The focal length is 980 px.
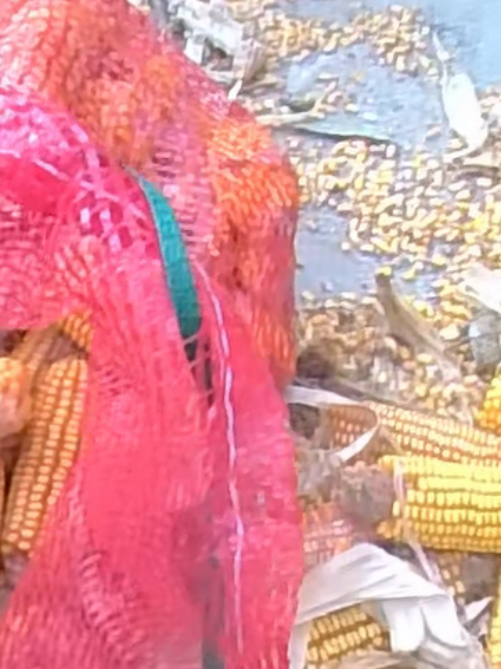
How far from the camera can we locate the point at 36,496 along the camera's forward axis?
19.53 inches

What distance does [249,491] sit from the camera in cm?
27.6

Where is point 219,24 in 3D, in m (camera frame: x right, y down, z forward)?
(-0.028, -0.275, 0.876)

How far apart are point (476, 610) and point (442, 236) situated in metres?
0.32

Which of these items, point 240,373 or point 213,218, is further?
point 213,218

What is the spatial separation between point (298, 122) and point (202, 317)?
22.64 inches

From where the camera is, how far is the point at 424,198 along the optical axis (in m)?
0.78

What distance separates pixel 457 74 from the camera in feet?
2.89

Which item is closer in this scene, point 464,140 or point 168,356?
point 168,356

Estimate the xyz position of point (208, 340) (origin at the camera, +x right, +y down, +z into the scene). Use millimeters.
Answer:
(-12, 2, 273)

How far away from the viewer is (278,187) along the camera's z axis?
548 millimetres

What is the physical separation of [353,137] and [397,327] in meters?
0.21

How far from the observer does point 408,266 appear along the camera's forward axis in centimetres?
73.4

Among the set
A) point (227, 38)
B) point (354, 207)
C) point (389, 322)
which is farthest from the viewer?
point (227, 38)

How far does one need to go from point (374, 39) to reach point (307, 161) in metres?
0.18

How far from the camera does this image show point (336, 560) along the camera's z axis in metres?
0.50

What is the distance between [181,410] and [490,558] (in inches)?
12.84

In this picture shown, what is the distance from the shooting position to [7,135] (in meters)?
0.28

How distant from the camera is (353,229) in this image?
753 millimetres

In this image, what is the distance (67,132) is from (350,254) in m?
0.47

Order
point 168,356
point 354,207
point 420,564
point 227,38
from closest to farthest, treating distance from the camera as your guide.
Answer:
point 168,356 < point 420,564 < point 354,207 < point 227,38

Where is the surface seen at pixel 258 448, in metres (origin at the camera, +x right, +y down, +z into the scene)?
(0.002, 0.032, 0.276)

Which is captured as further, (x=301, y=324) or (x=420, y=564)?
(x=301, y=324)
